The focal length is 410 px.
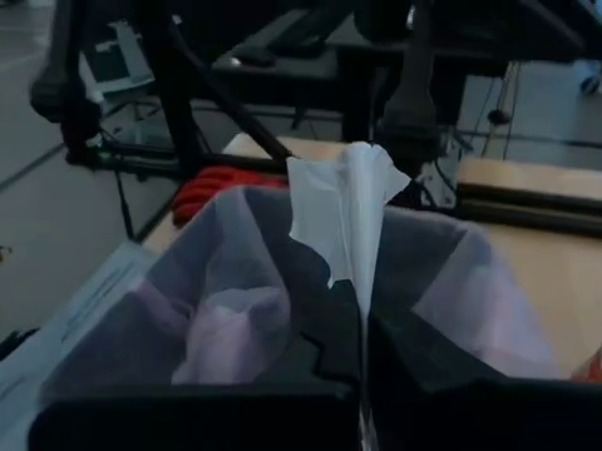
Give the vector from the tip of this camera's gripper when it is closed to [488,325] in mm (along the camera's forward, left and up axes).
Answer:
(98, -84, -33)

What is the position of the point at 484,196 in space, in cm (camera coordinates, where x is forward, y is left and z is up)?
(66.1, -30.6, 4.9)

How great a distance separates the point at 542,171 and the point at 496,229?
0.191 m

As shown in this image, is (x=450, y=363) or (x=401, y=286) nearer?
(x=450, y=363)

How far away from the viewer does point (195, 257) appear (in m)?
0.288

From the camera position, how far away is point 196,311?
0.287 m

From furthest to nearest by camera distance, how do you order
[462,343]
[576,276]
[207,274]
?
[576,276] → [207,274] → [462,343]

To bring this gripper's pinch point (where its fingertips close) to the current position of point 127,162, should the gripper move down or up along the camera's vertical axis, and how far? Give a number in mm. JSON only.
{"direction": "up", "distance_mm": 134}

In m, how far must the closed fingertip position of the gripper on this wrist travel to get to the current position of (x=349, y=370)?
0.049

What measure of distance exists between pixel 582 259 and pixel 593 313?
10.8 centimetres

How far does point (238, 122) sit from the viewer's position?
0.612 meters

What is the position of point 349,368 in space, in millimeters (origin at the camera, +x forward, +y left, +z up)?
(60, -7, -22)

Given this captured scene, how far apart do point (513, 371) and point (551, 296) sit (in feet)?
1.384

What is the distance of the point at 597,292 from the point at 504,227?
0.161 meters

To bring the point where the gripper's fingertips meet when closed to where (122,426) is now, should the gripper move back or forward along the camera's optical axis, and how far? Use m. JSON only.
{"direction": "back", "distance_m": 0.073}

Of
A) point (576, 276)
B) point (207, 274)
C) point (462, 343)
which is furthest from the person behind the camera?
point (576, 276)

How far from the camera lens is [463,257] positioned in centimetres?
24.0

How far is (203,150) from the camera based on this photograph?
69.8cm

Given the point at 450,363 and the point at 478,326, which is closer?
the point at 450,363

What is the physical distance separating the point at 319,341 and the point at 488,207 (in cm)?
64.2

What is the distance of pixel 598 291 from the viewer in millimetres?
536

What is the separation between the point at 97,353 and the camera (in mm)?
233

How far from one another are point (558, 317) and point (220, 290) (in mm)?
453

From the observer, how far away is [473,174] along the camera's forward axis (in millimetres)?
727

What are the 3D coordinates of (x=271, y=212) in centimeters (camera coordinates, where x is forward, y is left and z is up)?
(29.8, 2.1, 1.0)

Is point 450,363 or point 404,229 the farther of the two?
point 404,229

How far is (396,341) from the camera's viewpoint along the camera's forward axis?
69 mm
